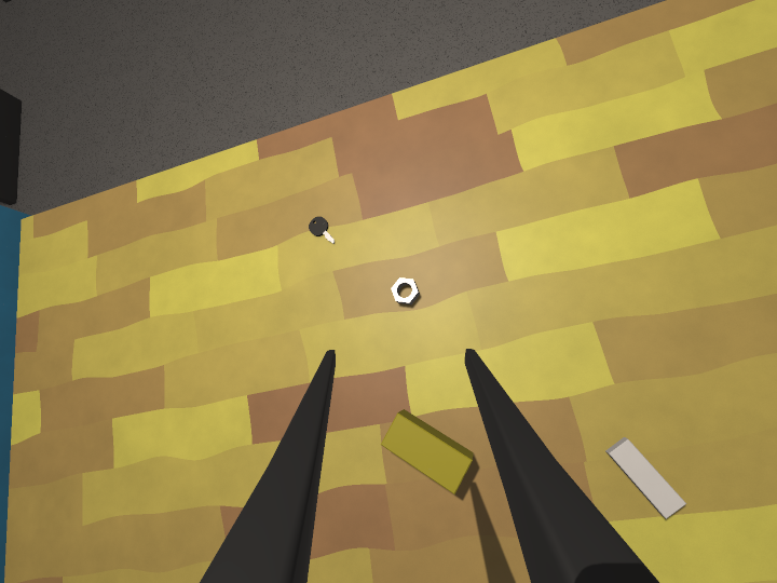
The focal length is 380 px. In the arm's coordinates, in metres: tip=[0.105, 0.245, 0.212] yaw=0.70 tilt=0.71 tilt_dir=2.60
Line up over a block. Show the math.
Block: at (427, 450)
Spot straight below the gripper: (450, 361)
Error right in the image ≈ -0.020 m
Error up in the image ≈ -0.080 m
Image right, in the arm's axes = (cos(yaw), sin(yaw)) = (cos(0.70), sin(0.70)) = (0.765, 0.644)
Image up, in the arm's axes = (-sin(yaw), cos(yaw)) = (-0.644, 0.765)
Move = error right · image right + error up · image up = -0.020 · (0.765, 0.644) + (-0.080) · (-0.644, 0.765) = (0.036, -0.074) m
Goal = tip + move = (0.105, 0.245) + (0.036, -0.074) = (0.141, 0.171) m
Distance to move = √(0.036² + (-0.074)²) = 0.082 m
Already lined up (within 0.02 m)? 0.082 ≥ 0.02, so no
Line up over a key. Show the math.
Key: at (321, 228)
Spot straight below the gripper: (450, 361)
Error right in the image ≈ -0.145 m
Error up in the image ≈ 0.157 m
Image right, in the arm's axes = (cos(yaw), sin(yaw)) = (cos(0.70), sin(0.70)) = (0.765, 0.644)
Image up, in the arm's axes = (-sin(yaw), cos(yaw)) = (-0.644, 0.765)
Move = error right · image right + error up · image up = -0.145 · (0.765, 0.644) + 0.157 · (-0.644, 0.765) = (-0.212, 0.027) m
Goal = tip + move = (0.105, 0.245) + (-0.212, 0.027) = (-0.107, 0.272) m
Distance to move = √((-0.212)² + 0.027²) = 0.214 m
Already lined up (within 0.02 m)? 0.214 ≥ 0.02, so no
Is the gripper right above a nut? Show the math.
Nut: at (399, 285)
Spot straight below the gripper: (450, 361)
Error right in the image ≈ -0.050 m
Error up in the image ≈ 0.081 m
Image right, in the arm's axes = (cos(yaw), sin(yaw)) = (cos(0.70), sin(0.70)) = (0.765, 0.644)
Image up, in the arm's axes = (-sin(yaw), cos(yaw)) = (-0.644, 0.765)
Move = error right · image right + error up · image up = -0.050 · (0.765, 0.644) + 0.081 · (-0.644, 0.765) = (-0.090, 0.030) m
Goal = tip + move = (0.105, 0.245) + (-0.090, 0.030) = (0.015, 0.275) m
Distance to move = √((-0.090)² + 0.030²) = 0.095 m
Lined up (within 0.02 m)? 0.095 ≥ 0.02, so no
